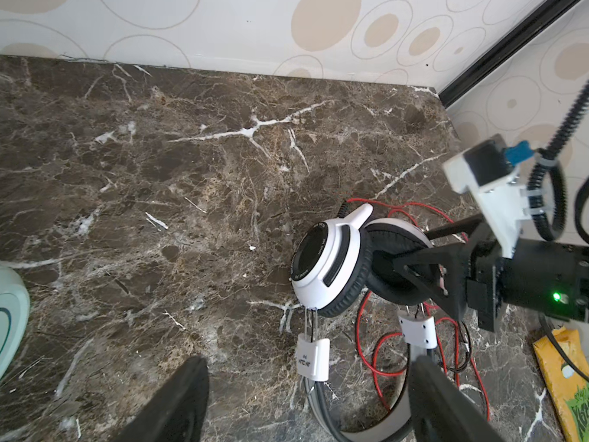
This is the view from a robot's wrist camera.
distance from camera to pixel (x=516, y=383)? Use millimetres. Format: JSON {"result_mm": 454}
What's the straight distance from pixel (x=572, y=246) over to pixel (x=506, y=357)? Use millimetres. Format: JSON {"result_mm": 324}
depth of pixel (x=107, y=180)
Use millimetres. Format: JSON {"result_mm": 303}
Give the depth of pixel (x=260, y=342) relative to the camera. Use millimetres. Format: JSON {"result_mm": 315}
